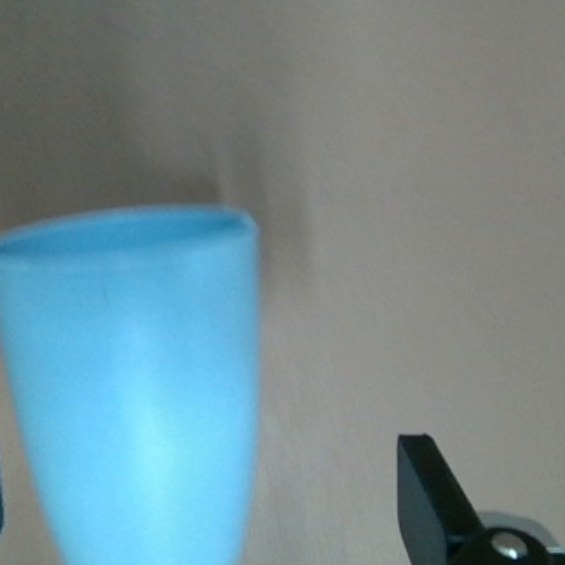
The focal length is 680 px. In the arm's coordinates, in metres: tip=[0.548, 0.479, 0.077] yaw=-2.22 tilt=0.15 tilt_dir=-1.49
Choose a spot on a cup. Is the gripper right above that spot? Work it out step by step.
Cup: at (133, 394)
Where the gripper would land: (198, 434)
Offset right in the image ~ -0.016 m
Offset up in the image ~ 0.013 m
Image right, in the arm's axes = (cos(yaw), sin(yaw)) = (cos(-2.22), sin(-2.22)) = (-0.605, -0.797)
Image up, in the arm's axes = (-sin(yaw), cos(yaw)) = (0.797, -0.605)
Move = offset right * image right + offset up * image up = -0.016 * (-0.605, -0.797) + 0.013 * (0.797, -0.605) = (0.020, 0.005) m
Goal = tip + move = (0.548, 0.479) + (0.020, 0.005) = (0.568, 0.484) m
Distance to move = sqrt(0.020**2 + 0.005**2) = 0.021 m
Lined up (within 0.02 m)? 0.021 >= 0.02, so no
